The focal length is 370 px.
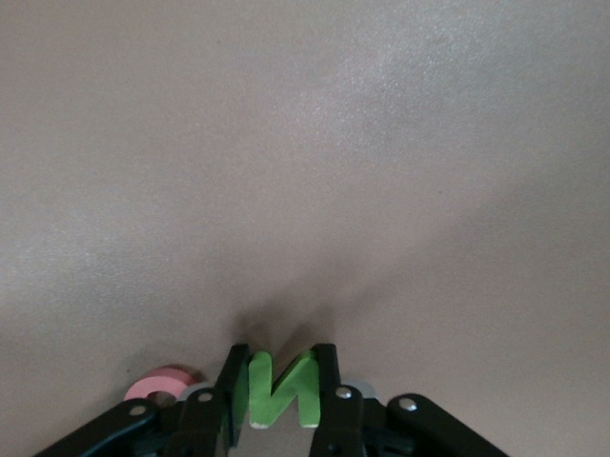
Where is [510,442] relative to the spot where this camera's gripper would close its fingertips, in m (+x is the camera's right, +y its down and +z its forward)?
(0.102, 0.036, 0.000)

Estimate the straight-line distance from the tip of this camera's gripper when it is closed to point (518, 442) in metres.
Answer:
0.11

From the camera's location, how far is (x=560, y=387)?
16.2 cm

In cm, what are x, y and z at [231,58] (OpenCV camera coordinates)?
(-3.0, -6.8, 14.5)

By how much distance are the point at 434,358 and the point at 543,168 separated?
92 mm

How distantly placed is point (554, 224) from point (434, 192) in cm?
5.3

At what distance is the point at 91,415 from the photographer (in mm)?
160

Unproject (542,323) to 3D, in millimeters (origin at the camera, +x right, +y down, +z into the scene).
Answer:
(102, 41, 159)

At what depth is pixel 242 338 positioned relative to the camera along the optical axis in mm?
157

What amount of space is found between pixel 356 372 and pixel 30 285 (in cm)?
14.4

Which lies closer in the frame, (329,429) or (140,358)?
(329,429)

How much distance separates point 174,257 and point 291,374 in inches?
2.66

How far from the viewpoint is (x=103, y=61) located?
5.70 inches

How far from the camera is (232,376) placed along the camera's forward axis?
5.10 inches

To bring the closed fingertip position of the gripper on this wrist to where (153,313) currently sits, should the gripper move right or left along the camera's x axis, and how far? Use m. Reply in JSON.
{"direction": "left", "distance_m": 0.054}

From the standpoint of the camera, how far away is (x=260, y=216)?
0.499 feet

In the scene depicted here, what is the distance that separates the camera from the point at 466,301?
0.16 metres

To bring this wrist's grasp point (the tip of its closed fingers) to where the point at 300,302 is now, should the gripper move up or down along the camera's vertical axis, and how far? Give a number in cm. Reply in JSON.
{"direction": "up", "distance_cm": 2.9}

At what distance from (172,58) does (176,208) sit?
6.0 centimetres

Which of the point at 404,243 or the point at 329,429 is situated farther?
the point at 404,243

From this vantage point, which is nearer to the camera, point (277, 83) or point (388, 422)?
point (388, 422)

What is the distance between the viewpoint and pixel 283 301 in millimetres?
156

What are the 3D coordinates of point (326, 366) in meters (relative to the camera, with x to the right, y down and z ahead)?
(0.007, 0.050, 0.136)

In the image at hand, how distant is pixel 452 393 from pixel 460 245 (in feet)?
0.22

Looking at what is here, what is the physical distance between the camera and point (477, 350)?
16.0cm
